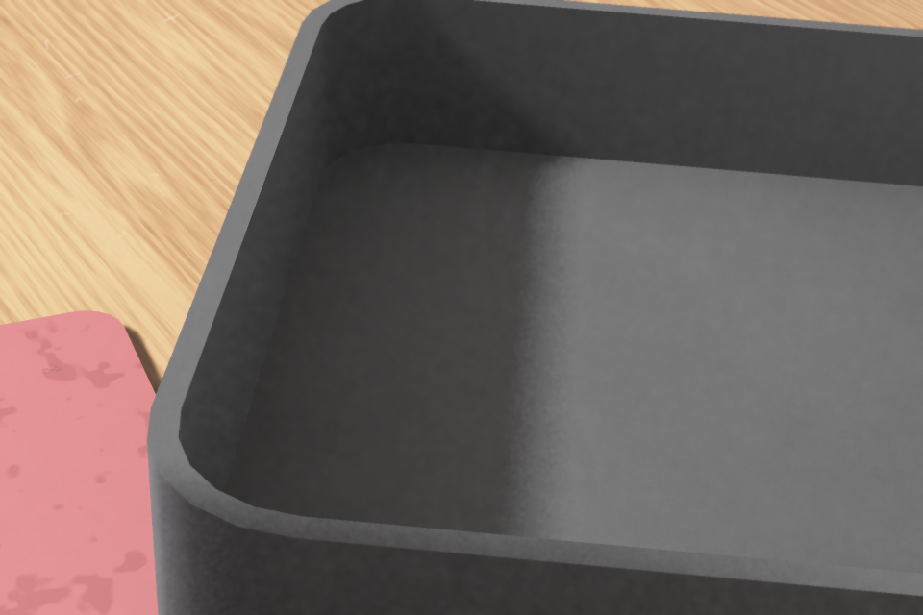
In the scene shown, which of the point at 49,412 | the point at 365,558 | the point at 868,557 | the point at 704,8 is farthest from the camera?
the point at 704,8

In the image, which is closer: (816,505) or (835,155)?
(816,505)

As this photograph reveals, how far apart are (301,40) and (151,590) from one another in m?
0.14

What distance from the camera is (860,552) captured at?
27.6cm

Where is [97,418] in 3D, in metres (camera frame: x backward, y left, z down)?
(-0.300, 0.068, 0.021)

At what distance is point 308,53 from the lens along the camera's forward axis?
34.1 centimetres

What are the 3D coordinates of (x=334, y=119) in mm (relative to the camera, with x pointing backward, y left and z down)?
(-376, 30, -44)

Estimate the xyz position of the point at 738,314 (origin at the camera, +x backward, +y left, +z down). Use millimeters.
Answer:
(-336, -58, 2)

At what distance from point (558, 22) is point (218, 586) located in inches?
7.51

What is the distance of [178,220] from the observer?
1.203ft

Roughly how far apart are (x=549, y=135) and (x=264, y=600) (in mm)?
192

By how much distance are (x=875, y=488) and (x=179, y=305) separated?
0.481 ft

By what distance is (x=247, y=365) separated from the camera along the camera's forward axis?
29.3 cm

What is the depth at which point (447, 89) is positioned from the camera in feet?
1.26

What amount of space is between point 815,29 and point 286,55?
0.495 ft

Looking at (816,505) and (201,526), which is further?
(816,505)

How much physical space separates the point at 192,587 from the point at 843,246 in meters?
0.19

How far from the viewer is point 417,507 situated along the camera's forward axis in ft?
0.92

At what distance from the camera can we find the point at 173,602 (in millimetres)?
235

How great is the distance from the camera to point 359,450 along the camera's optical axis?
0.29m

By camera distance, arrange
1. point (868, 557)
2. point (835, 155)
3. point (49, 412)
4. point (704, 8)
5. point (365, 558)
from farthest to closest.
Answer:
point (704, 8)
point (835, 155)
point (49, 412)
point (868, 557)
point (365, 558)

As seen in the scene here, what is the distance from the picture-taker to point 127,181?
380mm

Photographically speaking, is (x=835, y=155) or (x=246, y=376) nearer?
(x=246, y=376)
